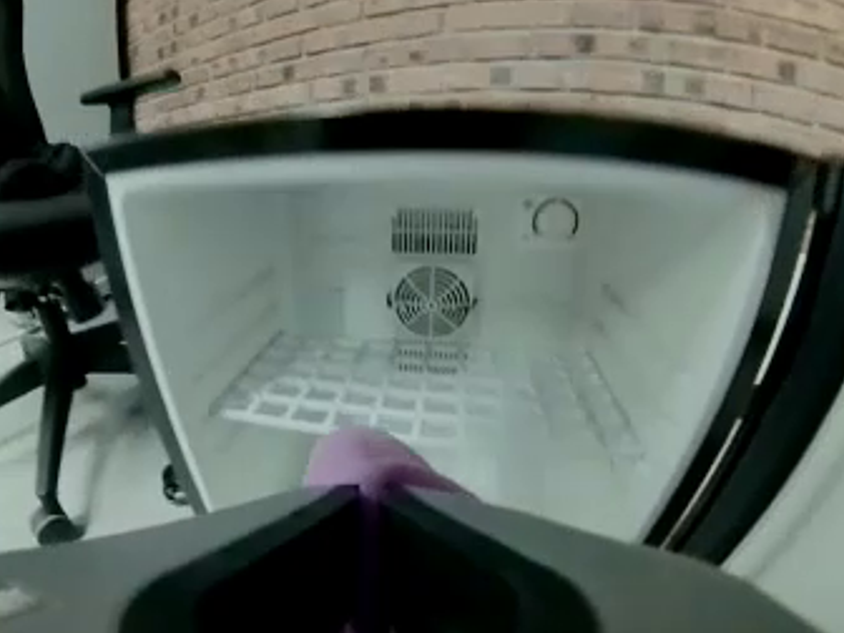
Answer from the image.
| the fan - width | 83 mm. |
| the fan distance from viewpoint | 406 mm. |
